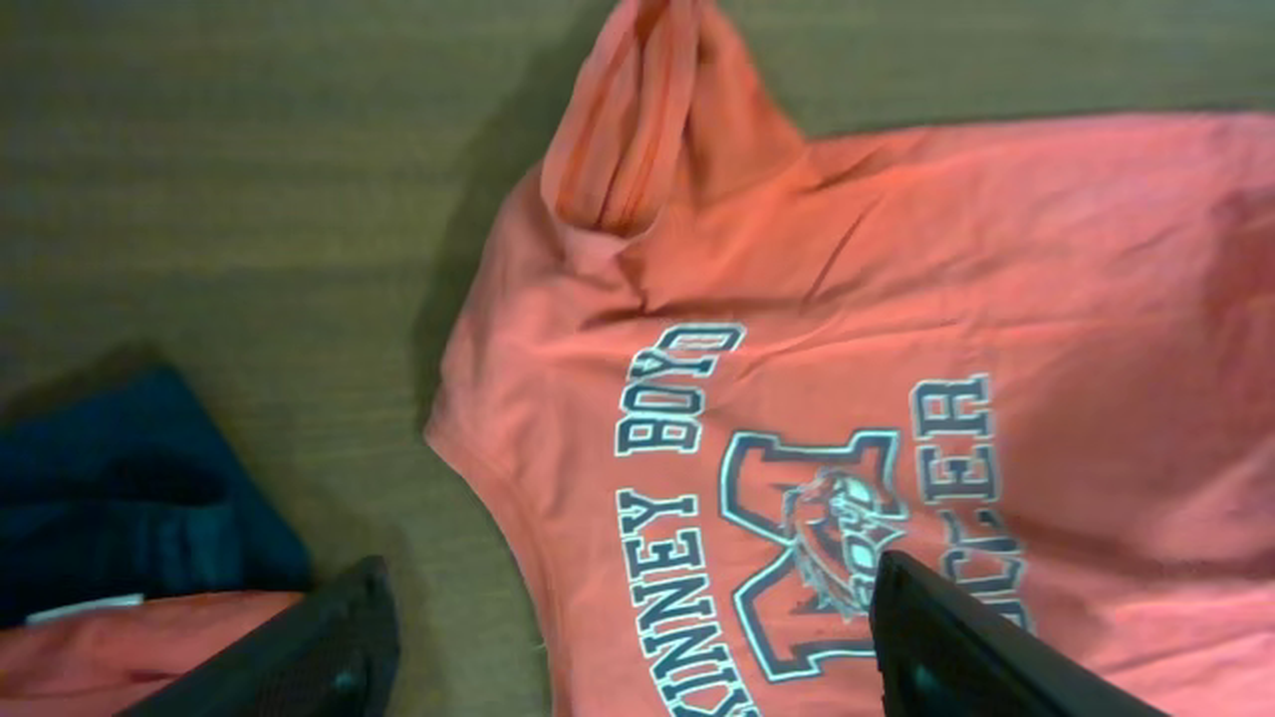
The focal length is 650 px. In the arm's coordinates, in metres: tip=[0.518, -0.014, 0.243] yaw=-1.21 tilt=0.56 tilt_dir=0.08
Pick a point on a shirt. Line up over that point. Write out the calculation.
Shirt: pixel (957, 261)
Going straight down, the gripper lands at: (557, 460)
Gap right in the image ≈ 0.236 m
Gap up in the image ≈ 0.118 m
Image right, in the arm's axes = (cos(yaw), sin(yaw)) = (cos(-1.21), sin(-1.21)) = (0.353, -0.936)
Image up, in the arm's axes = (-sin(yaw), cos(yaw)) = (0.936, 0.353)
Move = gap right × image right + gap up × image up = 0.236 × (0.353, -0.936) + 0.118 × (0.936, 0.353) = (0.194, -0.179) m
Goal = tip + move = (0.518, -0.014) + (0.194, -0.179) = (0.712, -0.193) m
Length of the move = √(0.194² + (-0.179)²) = 0.264 m
Lined up to begin with (within 0.02 m)? 0.264 ≥ 0.02, so no
